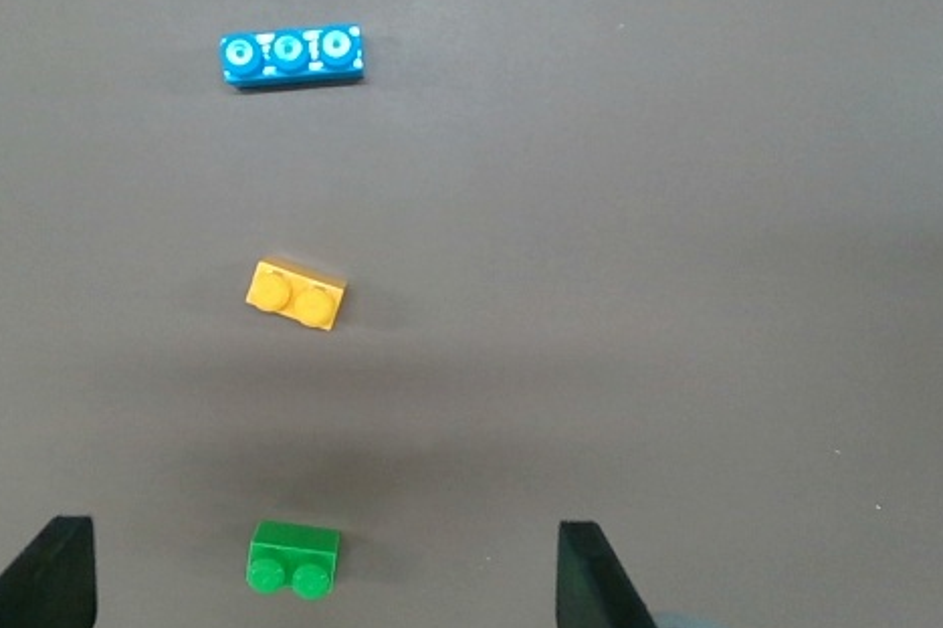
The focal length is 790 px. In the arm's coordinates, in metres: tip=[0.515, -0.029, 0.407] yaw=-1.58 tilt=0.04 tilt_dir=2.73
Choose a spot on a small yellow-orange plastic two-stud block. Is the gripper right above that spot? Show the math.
Small yellow-orange plastic two-stud block: at (289, 291)
Going straight down, the gripper lands at: (375, 254)
Gap right in the image: about -0.058 m
Gap up in the image: about -0.019 m
Image right, in the arm's axes = (cos(yaw), sin(yaw)) = (cos(-1.58), sin(-1.58)) = (-0.009, -1.000)
Image up, in the arm's axes = (-sin(yaw), cos(yaw)) = (1.000, -0.009)
Move = gap right * image right + gap up * image up = -0.058 * (-0.009, -1.000) + (-0.019) * (1.000, -0.009) = (-0.018, 0.058) m
New position = tip + move = (0.515, -0.029) + (-0.018, 0.058) = (0.497, 0.029) m
Distance to move = sqrt((-0.018)^2 + 0.058^2) = 0.061 m
Lined up (within 0.02 m)? 0.061 >= 0.02, so no
